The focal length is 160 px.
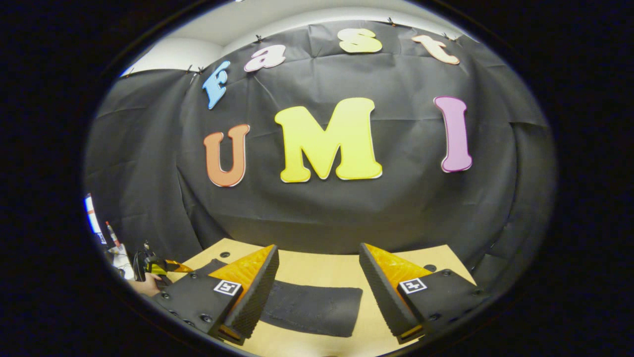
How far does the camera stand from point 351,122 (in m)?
0.551

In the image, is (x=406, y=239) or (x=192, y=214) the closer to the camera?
(x=406, y=239)

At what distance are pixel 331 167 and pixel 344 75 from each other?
1.480 ft

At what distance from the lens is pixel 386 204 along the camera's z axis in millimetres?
571

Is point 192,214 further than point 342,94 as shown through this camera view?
Yes

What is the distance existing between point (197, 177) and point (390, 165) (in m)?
1.050

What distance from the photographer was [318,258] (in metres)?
0.627

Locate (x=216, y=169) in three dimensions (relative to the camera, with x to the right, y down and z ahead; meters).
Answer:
(-0.555, -0.080, 0.750)

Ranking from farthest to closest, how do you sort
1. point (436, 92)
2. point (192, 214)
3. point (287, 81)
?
1. point (192, 214)
2. point (287, 81)
3. point (436, 92)

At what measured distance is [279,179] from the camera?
0.665m

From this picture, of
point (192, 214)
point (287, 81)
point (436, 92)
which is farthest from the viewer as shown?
point (192, 214)

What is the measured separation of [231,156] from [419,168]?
0.844 meters

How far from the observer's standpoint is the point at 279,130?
634 mm

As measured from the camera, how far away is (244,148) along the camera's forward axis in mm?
687

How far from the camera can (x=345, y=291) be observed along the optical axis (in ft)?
1.273

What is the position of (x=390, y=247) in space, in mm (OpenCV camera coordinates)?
(322, 325, 610)

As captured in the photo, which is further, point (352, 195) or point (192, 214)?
point (192, 214)

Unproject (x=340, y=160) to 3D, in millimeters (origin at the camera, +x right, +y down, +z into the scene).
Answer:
(82, -94, 590)

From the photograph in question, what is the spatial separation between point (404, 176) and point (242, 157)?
2.316 feet

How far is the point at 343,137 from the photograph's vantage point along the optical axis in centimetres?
56.8

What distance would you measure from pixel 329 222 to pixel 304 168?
27.1 cm

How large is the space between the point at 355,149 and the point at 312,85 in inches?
14.16

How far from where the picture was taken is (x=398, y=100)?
48.8 cm
